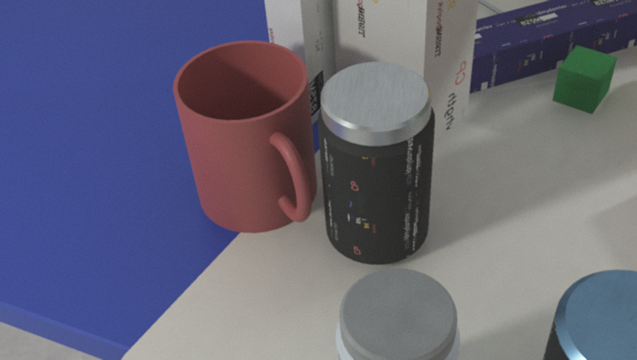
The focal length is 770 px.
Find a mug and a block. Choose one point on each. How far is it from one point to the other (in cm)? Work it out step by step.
Mug: at (252, 147), depth ≈ 50.5 cm
Block: at (584, 79), depth ≈ 61.7 cm
Offset across the image ≈ 26.2 cm
Depth offset = 61.7 - 50.5 = 11.2 cm
Total distance = √(offset across the image² + depth offset²) = √(26.2² + 11.2²) = 28.5 cm
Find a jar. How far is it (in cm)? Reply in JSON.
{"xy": [376, 161], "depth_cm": 45.9}
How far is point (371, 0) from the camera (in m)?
0.555
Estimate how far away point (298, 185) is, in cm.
49.5
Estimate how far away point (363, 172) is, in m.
0.467
